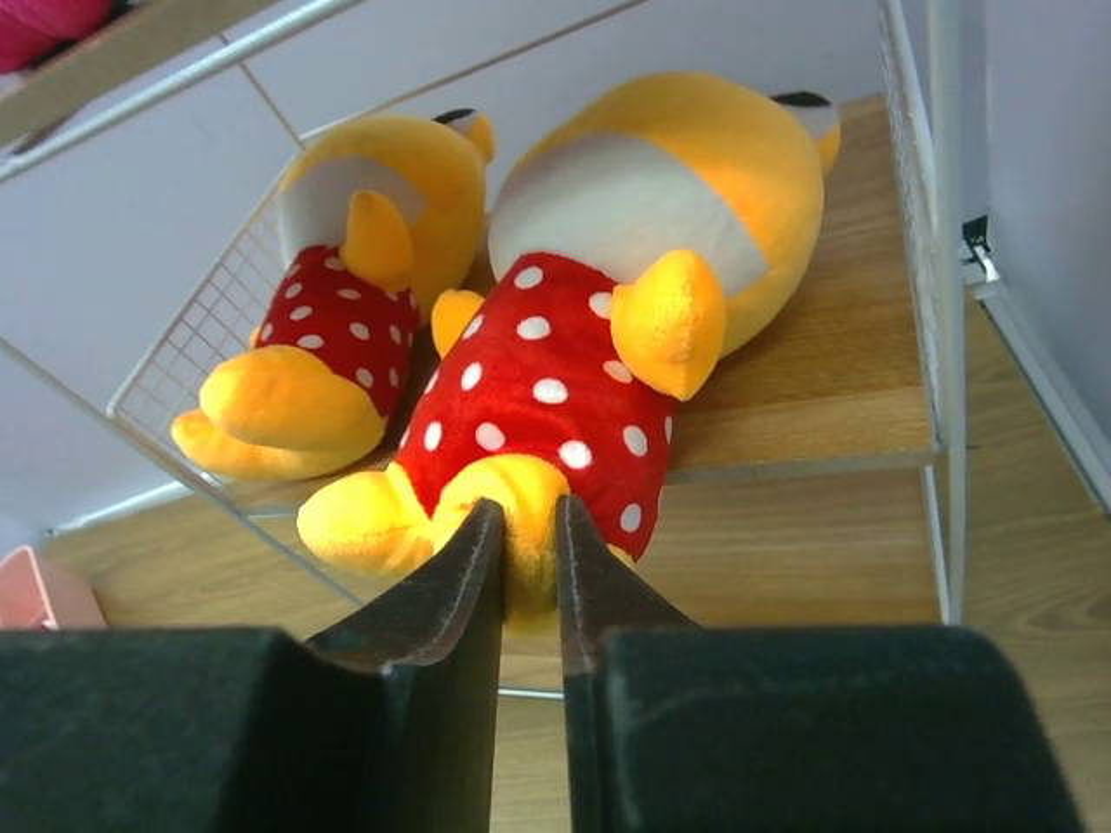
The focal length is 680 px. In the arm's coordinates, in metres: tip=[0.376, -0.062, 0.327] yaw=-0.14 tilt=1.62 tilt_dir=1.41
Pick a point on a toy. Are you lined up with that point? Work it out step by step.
Toy: at (384, 200)
Spot straight below the gripper: (532, 510)
Offset right in the picture ≈ -0.056 m
Offset up in the picture ≈ 0.150 m
Picture right, in the arm's axes = (cos(yaw), sin(yaw)) = (cos(-0.14), sin(-0.14)) = (0.990, -0.140)
Picture up, in the arm's axes = (-sin(yaw), cos(yaw)) = (0.140, 0.990)
Move = offset right · picture right + offset up · picture up = -0.056 · (0.990, -0.140) + 0.150 · (0.140, 0.990) = (-0.034, 0.156) m
New position = tip + move = (0.376, -0.062) + (-0.034, 0.156) = (0.342, 0.094) m
Distance to move = √((-0.034)² + 0.156²) = 0.160 m
Lined up (within 0.02 m)? 0.160 ≥ 0.02, so no
